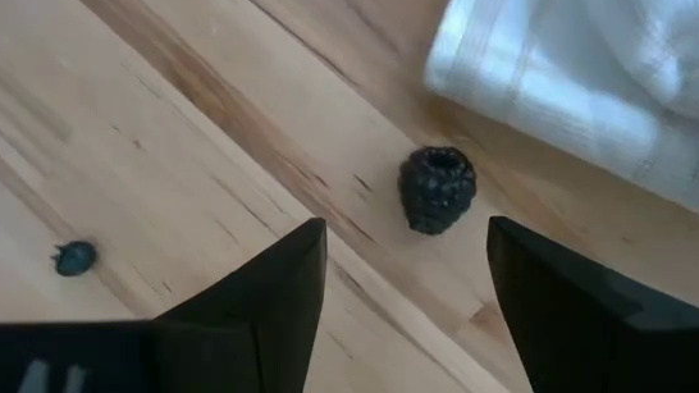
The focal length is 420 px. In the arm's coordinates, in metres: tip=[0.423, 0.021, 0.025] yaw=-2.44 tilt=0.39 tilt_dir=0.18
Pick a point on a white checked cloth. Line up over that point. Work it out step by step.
White checked cloth: at (621, 48)
Spot straight below the gripper: (422, 220)
Gap right in the image: about 0.047 m
Gap up in the image: about 0.048 m
Image right, in the arm's axes = (cos(yaw), sin(yaw)) = (cos(-2.44), sin(-2.44)) = (-0.764, -0.645)
Image up, in the arm's axes = (-sin(yaw), cos(yaw)) = (0.645, -0.764)
Move = gap right * image right + gap up * image up = 0.047 * (-0.764, -0.645) + 0.048 * (0.645, -0.764) = (-0.005, -0.067) m
Goal = tip + move = (0.423, 0.021) + (-0.005, -0.067) = (0.418, -0.046) m
Distance to move = sqrt((-0.005)^2 + (-0.067)^2) = 0.067 m
Lined up before moving (within 0.02 m)? 0.067 >= 0.02, so no
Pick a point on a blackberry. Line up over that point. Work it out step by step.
Blackberry: at (438, 188)
Spot straight below the gripper: (422, 220)
Gap right in the image: about 0.005 m
Gap up in the image: about 0.010 m
Image right, in the arm's axes = (cos(yaw), sin(yaw)) = (cos(-2.44), sin(-2.44)) = (-0.764, -0.645)
Image up, in the arm's axes = (-sin(yaw), cos(yaw)) = (0.645, -0.764)
Move = gap right * image right + gap up * image up = 0.005 * (-0.764, -0.645) + 0.010 * (0.645, -0.764) = (0.003, -0.011) m
Goal = tip + move = (0.423, 0.021) + (0.003, -0.011) = (0.426, 0.010) m
Distance to move = sqrt(0.003^2 + (-0.011)^2) = 0.011 m
Lined up before moving (within 0.02 m)? 0.011 < 0.02, so yes
